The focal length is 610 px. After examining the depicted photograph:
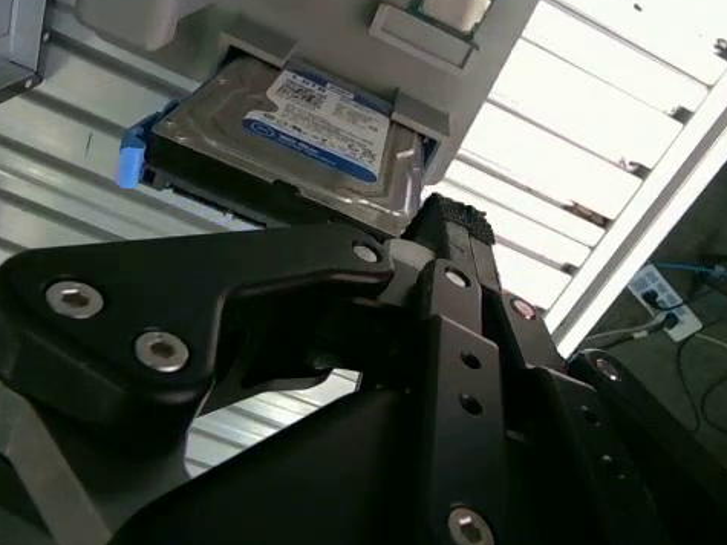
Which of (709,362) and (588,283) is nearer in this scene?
(588,283)

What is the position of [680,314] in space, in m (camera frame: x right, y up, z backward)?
(0.738, -0.098, -1.359)

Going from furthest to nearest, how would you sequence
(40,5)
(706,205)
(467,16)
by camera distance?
(706,205), (40,5), (467,16)

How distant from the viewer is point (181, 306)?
0.081 m

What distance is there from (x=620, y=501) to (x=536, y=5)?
0.298 meters

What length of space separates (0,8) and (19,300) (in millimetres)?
332

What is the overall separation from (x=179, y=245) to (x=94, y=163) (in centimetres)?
34.8

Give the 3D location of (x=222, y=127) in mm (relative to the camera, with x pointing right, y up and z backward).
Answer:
(-53, 55, -236)

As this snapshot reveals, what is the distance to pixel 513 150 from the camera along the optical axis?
0.365 meters

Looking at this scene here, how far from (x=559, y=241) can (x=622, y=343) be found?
117.9cm

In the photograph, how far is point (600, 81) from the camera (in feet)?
1.105

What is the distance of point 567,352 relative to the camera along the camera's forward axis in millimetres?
439

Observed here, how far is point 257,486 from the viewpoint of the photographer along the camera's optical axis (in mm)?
67

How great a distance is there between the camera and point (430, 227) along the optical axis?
0.154 meters

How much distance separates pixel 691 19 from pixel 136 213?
0.359 meters

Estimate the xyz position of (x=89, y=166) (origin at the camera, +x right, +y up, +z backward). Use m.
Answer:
(-0.176, 0.069, -0.403)

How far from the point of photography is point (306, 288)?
0.100 m

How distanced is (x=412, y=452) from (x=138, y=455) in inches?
1.27

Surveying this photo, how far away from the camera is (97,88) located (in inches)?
14.69

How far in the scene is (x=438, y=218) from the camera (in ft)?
0.506

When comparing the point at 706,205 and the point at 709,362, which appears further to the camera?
the point at 709,362

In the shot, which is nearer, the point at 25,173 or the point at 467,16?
the point at 467,16

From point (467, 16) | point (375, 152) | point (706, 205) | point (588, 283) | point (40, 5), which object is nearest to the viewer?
point (375, 152)
